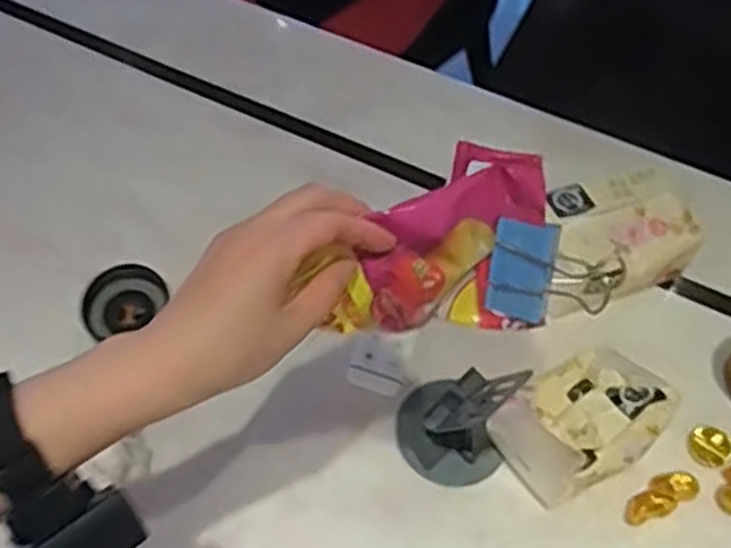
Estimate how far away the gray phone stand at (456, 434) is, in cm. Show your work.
Endpoints: (407, 462), (532, 372)
Actual size ≈ 11.9 cm
Size in pixels = √((532 − 407)² + (462 − 372)²) = 154 px
Focal length ≈ 840 px
Distance from the camera = focal length × actual size ÷ size in pixels = 840 × 11.9 ÷ 154 = 64.9 cm
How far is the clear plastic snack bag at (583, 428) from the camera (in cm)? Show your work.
Endpoints: (522, 484), (652, 372)
Actual size ≈ 13.2 cm
Size in pixels = √((652 − 522)² + (484 − 372)²) = 172 px
Distance from the camera = focal length × actual size ÷ size in pixels = 840 × 13.2 ÷ 172 = 64.5 cm
